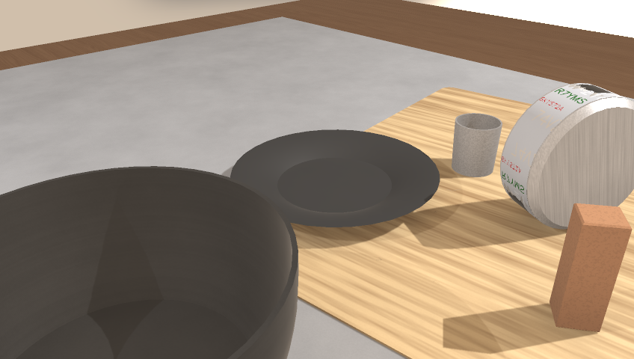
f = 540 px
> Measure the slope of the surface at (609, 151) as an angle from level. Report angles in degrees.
90
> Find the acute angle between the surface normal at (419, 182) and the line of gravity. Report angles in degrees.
12
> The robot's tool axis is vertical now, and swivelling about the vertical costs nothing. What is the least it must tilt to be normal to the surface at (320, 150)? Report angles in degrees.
29
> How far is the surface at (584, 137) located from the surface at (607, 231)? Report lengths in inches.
3
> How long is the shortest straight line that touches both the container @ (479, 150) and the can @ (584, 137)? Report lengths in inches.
2
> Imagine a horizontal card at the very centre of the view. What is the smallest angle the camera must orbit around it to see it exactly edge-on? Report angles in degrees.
28
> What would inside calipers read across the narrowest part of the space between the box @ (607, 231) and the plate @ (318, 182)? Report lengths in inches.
4
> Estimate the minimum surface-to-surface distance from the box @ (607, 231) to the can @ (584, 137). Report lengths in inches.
2
